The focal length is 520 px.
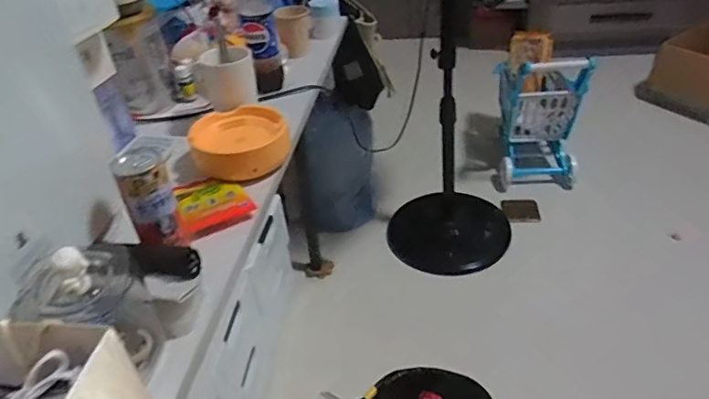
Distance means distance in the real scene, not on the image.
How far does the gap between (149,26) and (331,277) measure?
90.9 cm

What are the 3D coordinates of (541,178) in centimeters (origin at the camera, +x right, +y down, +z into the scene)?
(62.5, -6.9, 175.2)

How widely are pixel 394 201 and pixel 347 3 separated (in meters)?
0.615

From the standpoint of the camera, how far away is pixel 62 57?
51.0cm

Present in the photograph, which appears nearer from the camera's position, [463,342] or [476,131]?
[463,342]

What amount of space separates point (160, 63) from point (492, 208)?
44.80 inches

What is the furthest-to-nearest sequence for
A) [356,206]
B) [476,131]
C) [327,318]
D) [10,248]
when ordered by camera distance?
[476,131] > [356,206] > [327,318] > [10,248]

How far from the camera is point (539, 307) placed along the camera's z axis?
170.9 cm

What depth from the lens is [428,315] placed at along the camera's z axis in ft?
5.116

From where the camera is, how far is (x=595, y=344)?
167.6cm

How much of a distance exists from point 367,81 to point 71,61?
1053 millimetres

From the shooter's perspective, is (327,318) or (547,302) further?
(547,302)

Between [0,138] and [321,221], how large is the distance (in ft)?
3.760

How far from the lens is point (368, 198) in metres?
1.634

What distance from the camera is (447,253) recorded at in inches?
64.24

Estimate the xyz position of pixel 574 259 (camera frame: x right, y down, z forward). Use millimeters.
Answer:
(710, 193, 1694)

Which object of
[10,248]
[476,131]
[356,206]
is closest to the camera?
[10,248]

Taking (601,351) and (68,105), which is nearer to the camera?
(68,105)

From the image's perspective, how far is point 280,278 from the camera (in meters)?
1.379

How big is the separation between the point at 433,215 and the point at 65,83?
48.84 inches

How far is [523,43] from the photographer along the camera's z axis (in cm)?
173.3

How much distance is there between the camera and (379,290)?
1566 millimetres

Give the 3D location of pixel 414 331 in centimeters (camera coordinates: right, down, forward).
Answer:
(17.6, 38.9, 154.2)
